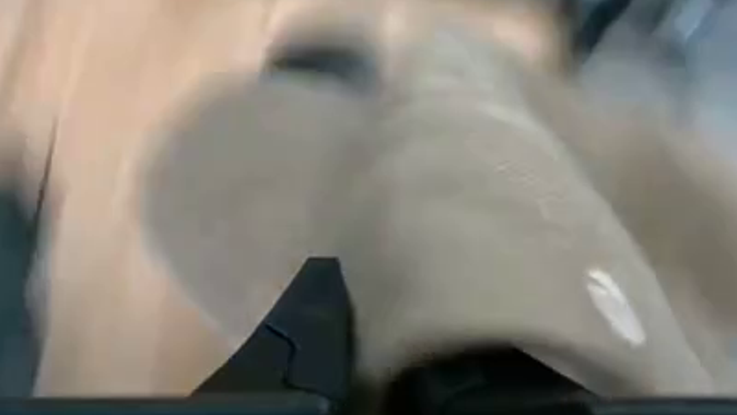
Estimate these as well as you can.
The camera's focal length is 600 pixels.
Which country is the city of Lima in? Peru
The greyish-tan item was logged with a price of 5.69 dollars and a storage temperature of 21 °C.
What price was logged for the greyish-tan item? 5.69 dollars
From where the camera is, is the spot at (380, 266) the more distant one compared to the spot at (58, 30)? Reply YES or NO. NO
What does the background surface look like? Light brown, possibly wood
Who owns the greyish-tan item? Can't tell from the photo
Tell me how far it is between the tan cloth at pixel (509, 260) and the spot at (546, 373). (Unit: cm) Leave out the unit. 2.1
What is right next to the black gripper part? A greyish-tan, cloth-like item
